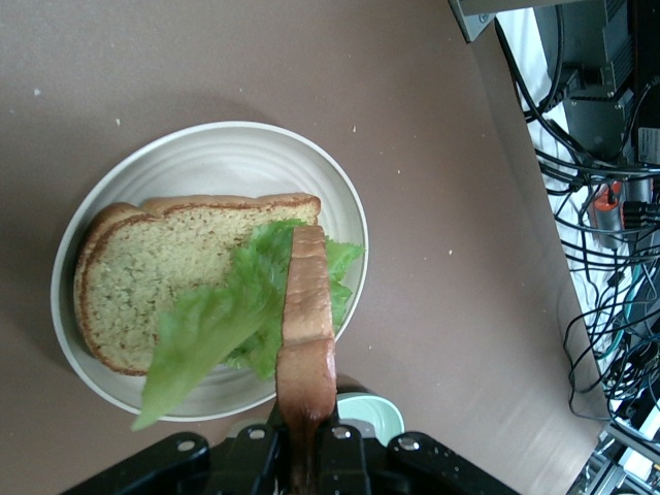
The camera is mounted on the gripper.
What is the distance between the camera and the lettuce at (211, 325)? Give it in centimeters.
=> 23.5
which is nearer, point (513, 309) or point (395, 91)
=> point (395, 91)
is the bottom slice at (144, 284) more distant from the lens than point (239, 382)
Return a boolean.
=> False
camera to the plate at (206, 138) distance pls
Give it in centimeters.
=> 22.2
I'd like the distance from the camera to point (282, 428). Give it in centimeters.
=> 12.5
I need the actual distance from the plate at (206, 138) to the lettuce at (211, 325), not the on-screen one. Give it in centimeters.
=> 10.7
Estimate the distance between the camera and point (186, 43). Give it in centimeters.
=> 21.5
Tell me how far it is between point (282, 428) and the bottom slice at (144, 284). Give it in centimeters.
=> 13.2
